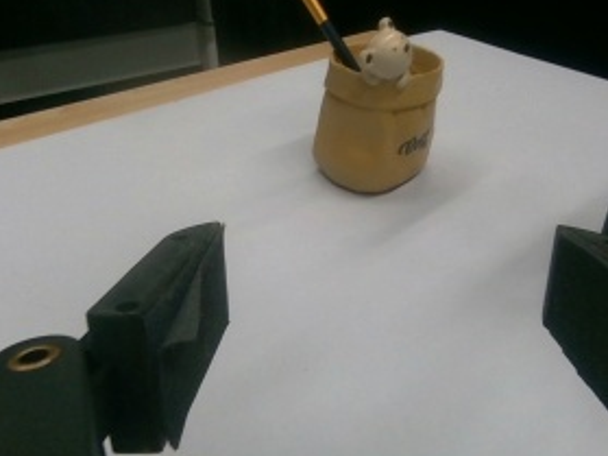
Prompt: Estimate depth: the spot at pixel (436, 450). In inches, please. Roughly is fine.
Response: approximately 7 in

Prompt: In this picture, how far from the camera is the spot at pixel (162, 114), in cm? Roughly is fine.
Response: approximately 41 cm

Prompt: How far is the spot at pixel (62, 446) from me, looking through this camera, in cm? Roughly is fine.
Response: approximately 5 cm

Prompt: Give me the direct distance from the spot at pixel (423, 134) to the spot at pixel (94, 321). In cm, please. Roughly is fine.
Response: approximately 27 cm

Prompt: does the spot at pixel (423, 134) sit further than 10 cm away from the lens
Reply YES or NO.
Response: YES

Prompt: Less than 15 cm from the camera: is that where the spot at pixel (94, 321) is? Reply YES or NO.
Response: YES

